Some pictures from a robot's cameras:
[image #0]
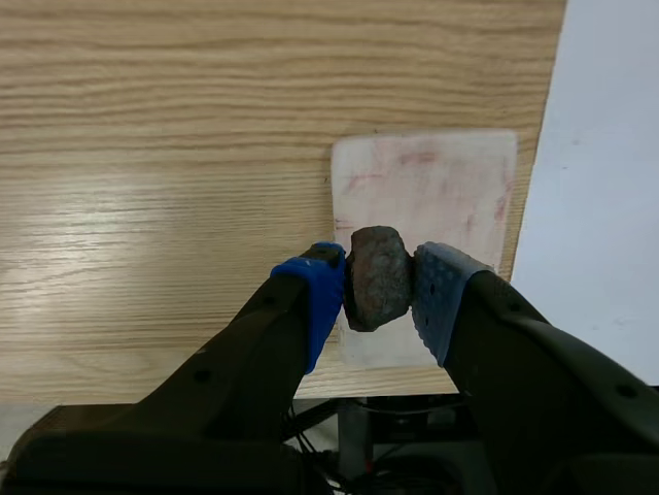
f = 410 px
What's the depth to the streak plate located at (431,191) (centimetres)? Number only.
13.9
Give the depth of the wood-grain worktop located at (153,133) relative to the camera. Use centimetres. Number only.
13.9
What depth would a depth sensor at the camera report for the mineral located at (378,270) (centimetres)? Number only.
12.6
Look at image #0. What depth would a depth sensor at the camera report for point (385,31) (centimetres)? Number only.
12.6
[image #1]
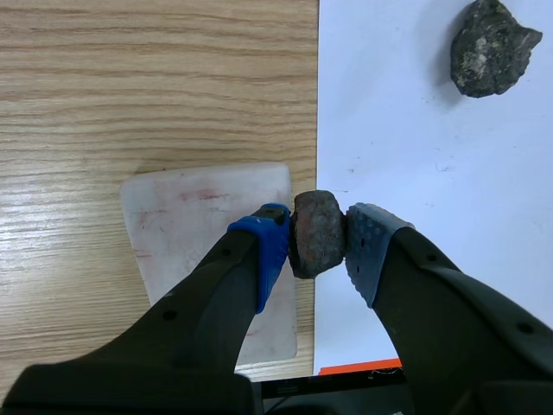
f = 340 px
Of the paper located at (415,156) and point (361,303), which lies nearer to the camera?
paper located at (415,156)
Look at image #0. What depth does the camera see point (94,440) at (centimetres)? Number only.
5.2
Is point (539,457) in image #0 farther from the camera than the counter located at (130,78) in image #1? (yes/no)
no
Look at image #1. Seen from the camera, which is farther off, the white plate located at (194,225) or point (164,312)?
white plate located at (194,225)
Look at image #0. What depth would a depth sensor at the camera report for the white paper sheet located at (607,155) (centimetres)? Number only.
14.7
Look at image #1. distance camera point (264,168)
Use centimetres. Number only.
12.4
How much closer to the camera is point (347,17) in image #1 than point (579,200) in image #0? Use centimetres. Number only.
4.3
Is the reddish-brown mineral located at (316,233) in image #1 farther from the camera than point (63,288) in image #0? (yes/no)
no
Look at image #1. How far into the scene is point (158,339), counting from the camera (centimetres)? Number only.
7.0
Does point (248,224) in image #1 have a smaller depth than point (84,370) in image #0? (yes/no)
yes
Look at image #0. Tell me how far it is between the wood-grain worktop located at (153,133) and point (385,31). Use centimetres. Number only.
8.4
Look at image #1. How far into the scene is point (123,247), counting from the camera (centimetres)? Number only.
14.5
